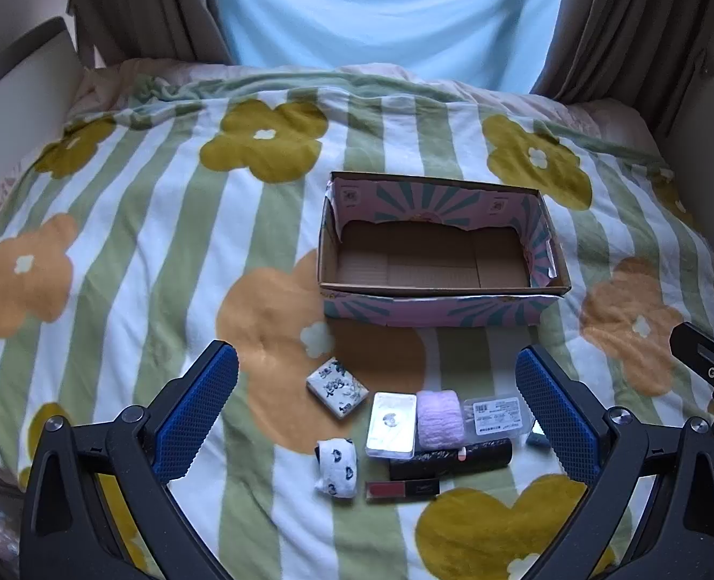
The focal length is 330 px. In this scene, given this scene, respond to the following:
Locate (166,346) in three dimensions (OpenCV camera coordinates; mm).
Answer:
(-238, 75, 360)

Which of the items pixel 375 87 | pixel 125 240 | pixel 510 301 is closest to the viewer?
pixel 510 301

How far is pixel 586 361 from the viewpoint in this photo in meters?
0.35

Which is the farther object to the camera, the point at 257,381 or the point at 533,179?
the point at 533,179

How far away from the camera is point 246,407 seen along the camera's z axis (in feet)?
1.09

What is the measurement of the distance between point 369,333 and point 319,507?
0.673 feet

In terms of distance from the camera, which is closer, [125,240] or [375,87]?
[125,240]

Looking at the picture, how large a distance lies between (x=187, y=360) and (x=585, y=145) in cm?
82.2

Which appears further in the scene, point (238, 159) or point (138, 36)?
point (138, 36)

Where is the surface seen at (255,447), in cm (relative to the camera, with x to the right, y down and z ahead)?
(-11.0, 16.9, 31.5)

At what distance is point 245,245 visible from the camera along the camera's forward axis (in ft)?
1.38

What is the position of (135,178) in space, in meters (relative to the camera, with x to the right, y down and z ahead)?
(-0.393, -0.184, 0.460)

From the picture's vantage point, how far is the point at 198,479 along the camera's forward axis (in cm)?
28.4

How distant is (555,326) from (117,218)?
0.67m

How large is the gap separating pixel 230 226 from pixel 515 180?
1.480ft

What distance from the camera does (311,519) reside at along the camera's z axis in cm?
28.3

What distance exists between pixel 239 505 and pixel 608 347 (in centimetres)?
49.6

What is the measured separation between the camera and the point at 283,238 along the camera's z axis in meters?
0.43

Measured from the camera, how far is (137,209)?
43.2 centimetres

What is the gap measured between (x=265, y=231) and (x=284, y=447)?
0.899ft

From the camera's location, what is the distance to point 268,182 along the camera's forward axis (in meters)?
0.47

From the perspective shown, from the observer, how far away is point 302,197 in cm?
45.5

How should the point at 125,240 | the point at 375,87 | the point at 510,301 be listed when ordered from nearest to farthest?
the point at 510,301
the point at 125,240
the point at 375,87
